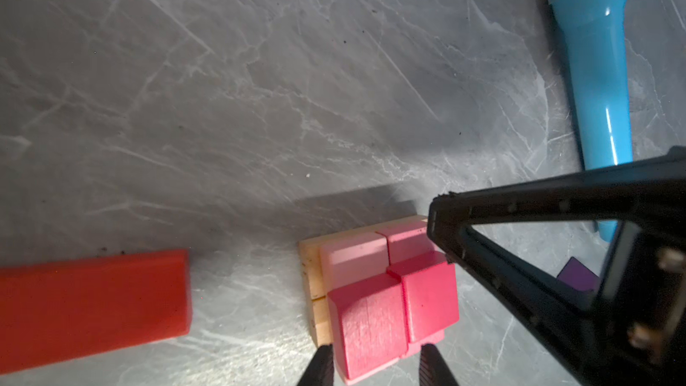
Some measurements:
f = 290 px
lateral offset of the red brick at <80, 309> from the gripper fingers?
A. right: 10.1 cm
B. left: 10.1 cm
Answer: B. left: 10.1 cm
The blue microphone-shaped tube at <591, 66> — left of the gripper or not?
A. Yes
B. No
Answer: B. No
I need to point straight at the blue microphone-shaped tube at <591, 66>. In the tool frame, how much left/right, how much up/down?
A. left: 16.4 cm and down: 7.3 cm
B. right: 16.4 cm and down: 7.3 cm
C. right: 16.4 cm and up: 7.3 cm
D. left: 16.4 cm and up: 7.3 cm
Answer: C. right: 16.4 cm and up: 7.3 cm
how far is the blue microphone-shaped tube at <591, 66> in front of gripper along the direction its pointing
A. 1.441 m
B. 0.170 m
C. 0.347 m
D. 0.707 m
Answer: B. 0.170 m
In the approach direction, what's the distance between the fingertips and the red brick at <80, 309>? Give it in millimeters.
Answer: 12 mm
